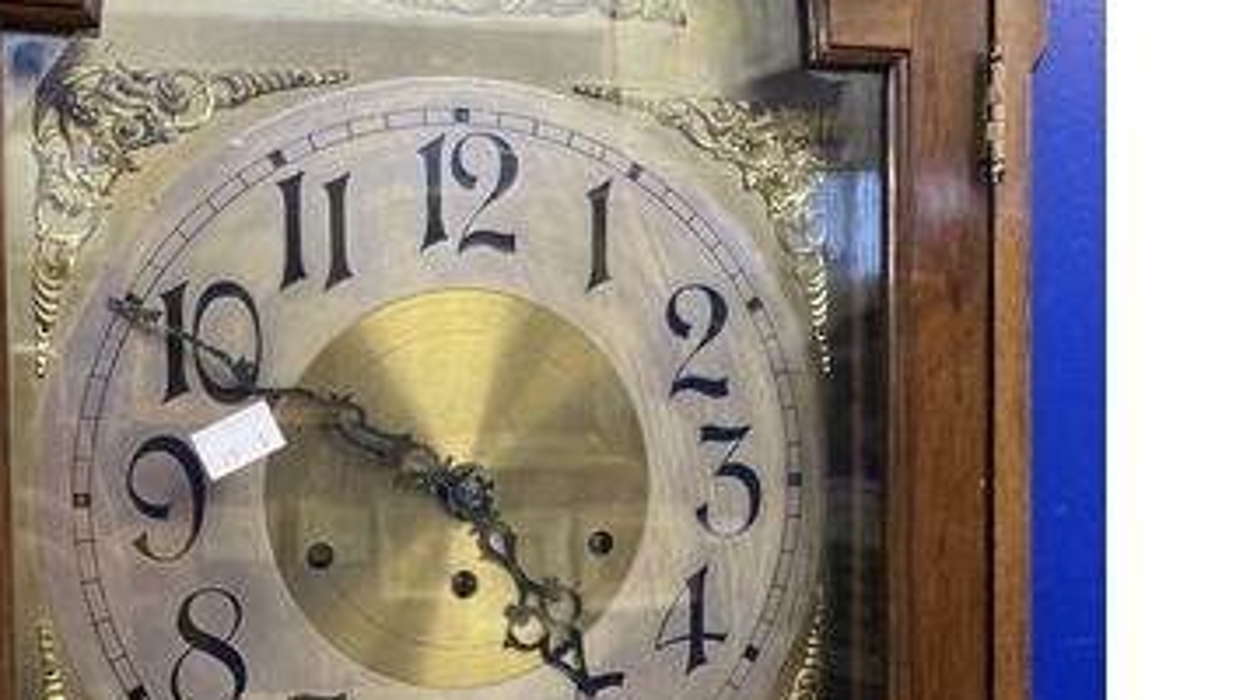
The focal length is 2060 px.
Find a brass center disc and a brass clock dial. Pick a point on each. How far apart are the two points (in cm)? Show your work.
Brass center disc: at (460, 414), depth ≈ 72.6 cm
Brass clock dial: at (369, 568), depth ≈ 72.2 cm
Gap in the image plane ≈ 6.3 cm
Depth gap = 72.6 − 72.2 = 0.4 cm
Total distance = √(gap in the image plane² + depth gap²) = √(6.3² + 0.4²) = 6.3 cm
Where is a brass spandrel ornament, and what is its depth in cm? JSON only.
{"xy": [117, 148], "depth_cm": 69.9}
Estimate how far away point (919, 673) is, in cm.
75.4
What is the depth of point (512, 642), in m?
0.74
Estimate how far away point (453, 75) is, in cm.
72.6
